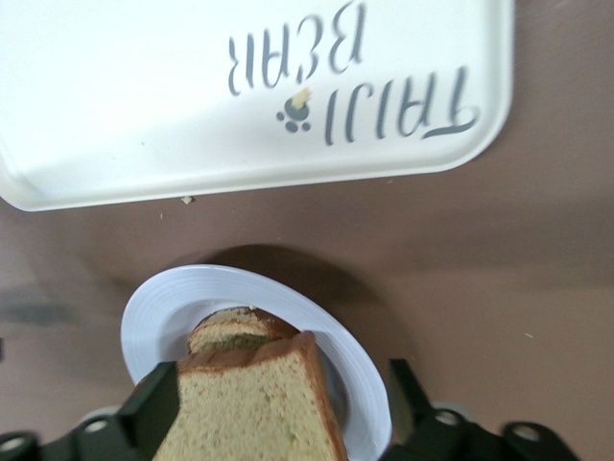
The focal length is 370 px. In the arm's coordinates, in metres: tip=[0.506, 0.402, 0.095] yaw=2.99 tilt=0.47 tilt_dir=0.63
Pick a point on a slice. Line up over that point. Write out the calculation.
Slice: at (237, 327)
Where the gripper would land: (340, 263)
Gap right in the image ≈ -0.068 m
Gap up in the image ≈ -0.051 m
Image right, in the arm's axes = (cos(yaw), sin(yaw)) = (cos(2.99), sin(2.99)) = (-0.989, 0.151)
Image up, in the arm's axes = (-sin(yaw), cos(yaw)) = (-0.151, -0.989)
Move = gap right × image right + gap up × image up = -0.068 × (-0.989, 0.151) + (-0.051) × (-0.151, -0.989) = (0.075, 0.040) m
Goal = tip + move = (0.506, 0.402) + (0.075, 0.040) = (0.581, 0.442) m
Length of the move = √(0.075² + 0.040²) = 0.085 m
Lined up before the move (within 0.02 m)? 0.085 ≥ 0.02, so no
